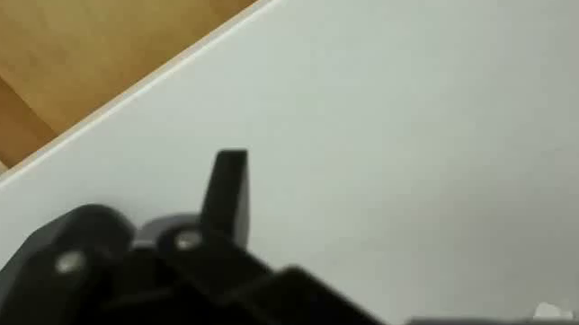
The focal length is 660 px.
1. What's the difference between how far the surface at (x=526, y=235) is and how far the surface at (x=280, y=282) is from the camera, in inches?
About 19.3 in.
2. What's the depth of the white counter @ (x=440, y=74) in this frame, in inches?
Looks like 20.2 in.
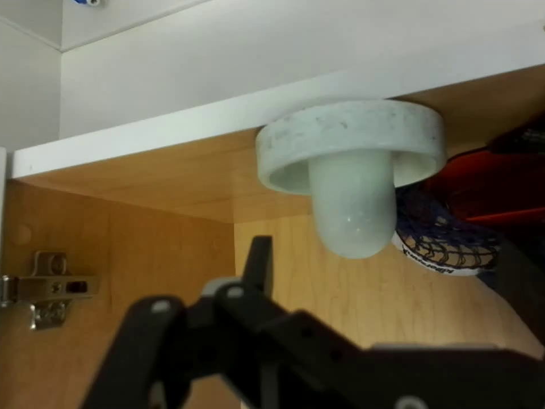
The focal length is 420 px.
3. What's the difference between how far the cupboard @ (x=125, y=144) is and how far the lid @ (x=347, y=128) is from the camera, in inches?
About 2.5 in.
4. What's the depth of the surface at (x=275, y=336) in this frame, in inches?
Looks like 3.5 in.
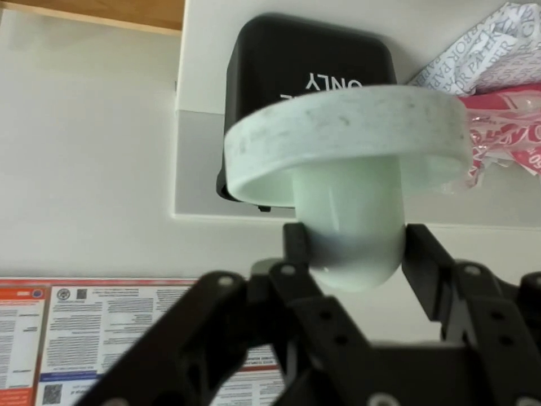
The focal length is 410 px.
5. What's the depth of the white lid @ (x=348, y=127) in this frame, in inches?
Looks like 5.1 in.
